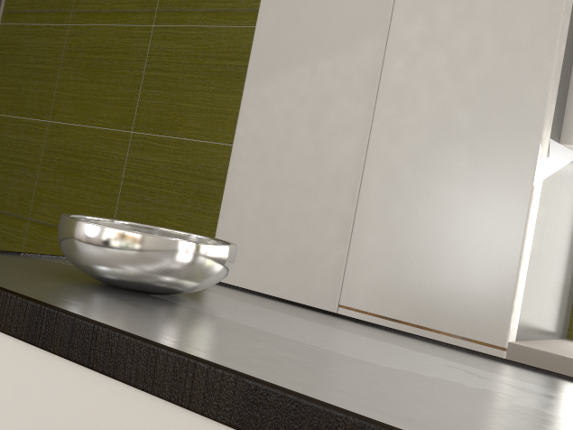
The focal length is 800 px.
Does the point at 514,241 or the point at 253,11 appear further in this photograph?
the point at 253,11

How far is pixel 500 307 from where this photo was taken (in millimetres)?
2085

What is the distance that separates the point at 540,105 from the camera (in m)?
2.07

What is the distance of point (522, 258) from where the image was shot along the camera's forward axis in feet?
6.77

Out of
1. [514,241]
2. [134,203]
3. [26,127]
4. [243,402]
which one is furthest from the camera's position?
[26,127]

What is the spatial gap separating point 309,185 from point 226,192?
0.35 metres

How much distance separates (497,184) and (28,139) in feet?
7.00

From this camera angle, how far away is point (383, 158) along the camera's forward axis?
92.7 inches

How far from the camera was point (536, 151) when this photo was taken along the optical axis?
6.78ft

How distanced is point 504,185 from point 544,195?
0.12 m

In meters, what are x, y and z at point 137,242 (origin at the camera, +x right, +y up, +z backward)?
(-0.24, -0.04, -1.29)

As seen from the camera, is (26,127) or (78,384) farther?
(26,127)

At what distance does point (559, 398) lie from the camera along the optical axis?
3.53 ft

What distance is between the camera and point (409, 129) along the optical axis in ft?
7.58

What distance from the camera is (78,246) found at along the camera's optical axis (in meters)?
1.32

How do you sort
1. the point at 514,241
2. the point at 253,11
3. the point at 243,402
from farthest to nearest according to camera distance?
the point at 253,11 → the point at 514,241 → the point at 243,402

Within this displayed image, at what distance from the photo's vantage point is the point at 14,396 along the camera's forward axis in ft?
3.53

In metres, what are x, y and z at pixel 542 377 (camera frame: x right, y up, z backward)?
(0.40, -0.25, -1.25)

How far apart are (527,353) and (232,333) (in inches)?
45.3

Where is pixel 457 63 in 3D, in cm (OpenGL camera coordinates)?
(48, 43, -224)

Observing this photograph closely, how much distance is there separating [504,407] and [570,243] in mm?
1522

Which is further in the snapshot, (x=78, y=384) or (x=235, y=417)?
(x=78, y=384)

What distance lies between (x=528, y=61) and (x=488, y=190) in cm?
36
